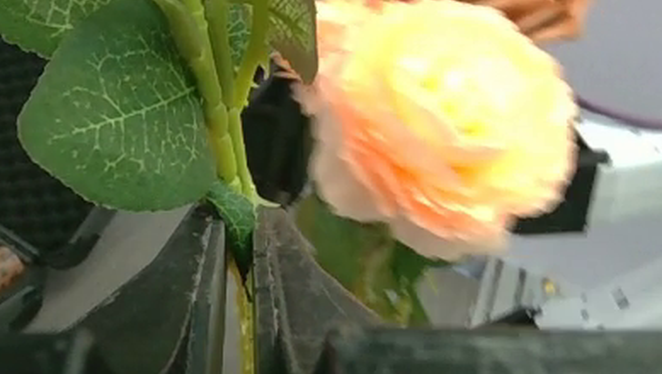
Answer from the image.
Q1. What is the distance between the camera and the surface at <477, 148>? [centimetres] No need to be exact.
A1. 19

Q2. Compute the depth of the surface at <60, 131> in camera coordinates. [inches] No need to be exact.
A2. 4

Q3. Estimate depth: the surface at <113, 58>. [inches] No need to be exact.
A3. 4

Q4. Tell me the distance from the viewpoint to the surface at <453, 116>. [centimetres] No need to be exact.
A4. 19

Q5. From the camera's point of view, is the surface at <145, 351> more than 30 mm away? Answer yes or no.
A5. Yes

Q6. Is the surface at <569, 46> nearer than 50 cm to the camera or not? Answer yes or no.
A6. No

